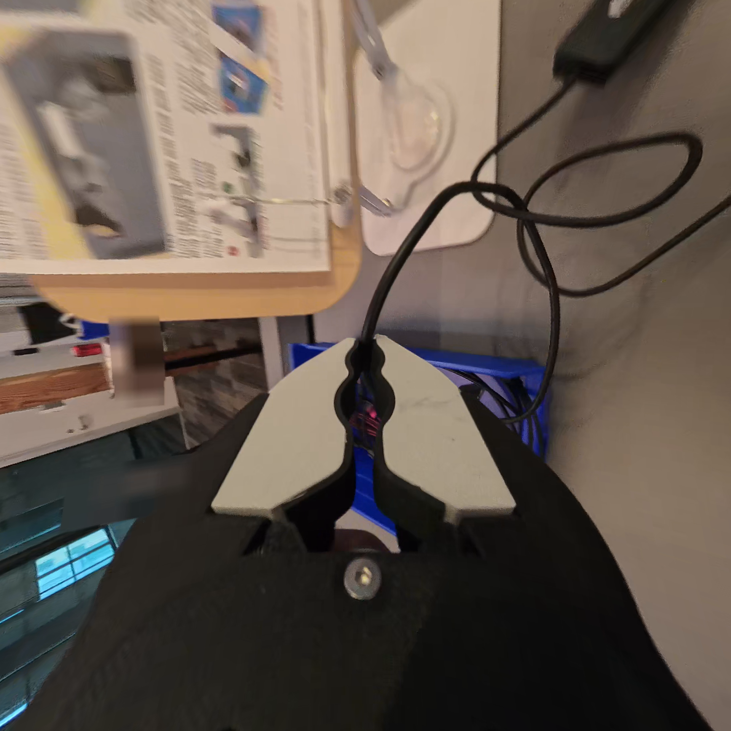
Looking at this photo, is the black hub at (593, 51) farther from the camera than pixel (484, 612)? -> yep
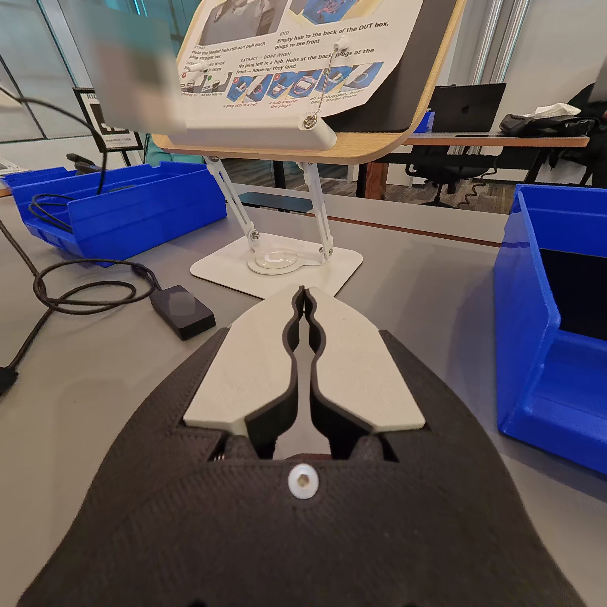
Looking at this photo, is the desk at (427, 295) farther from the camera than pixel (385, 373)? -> yep
